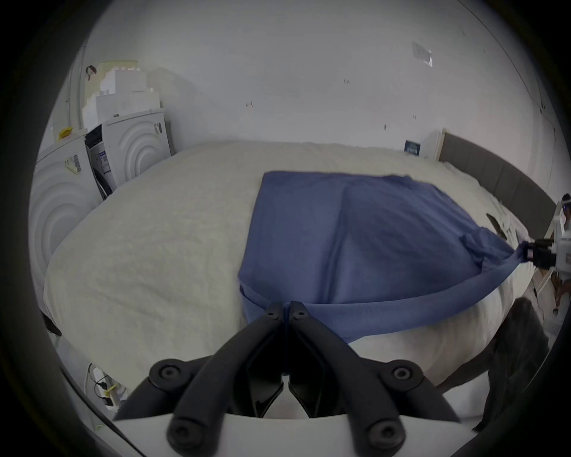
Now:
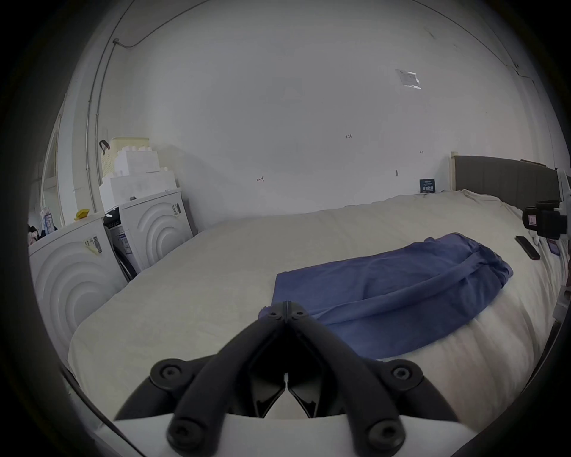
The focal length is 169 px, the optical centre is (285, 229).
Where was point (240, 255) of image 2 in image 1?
[226, 164]
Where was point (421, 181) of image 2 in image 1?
[407, 142]
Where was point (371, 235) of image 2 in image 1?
[354, 165]
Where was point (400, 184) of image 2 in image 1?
[387, 138]
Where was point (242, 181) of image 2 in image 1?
[230, 105]
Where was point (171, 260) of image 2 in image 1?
[151, 173]
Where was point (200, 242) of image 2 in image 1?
[182, 158]
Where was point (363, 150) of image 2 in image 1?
[358, 98]
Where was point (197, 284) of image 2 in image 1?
[182, 185]
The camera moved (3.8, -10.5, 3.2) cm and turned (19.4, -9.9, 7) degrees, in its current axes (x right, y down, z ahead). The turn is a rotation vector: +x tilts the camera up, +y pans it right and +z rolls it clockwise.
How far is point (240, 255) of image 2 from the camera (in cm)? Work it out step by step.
In image 1: (226, 164)
Lens distortion: too large to triangulate
Estimated depth ≈ 58.8 cm
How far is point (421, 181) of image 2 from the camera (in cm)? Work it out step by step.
In image 1: (407, 142)
Lens distortion: too large to triangulate
Estimated depth ≈ 100.9 cm
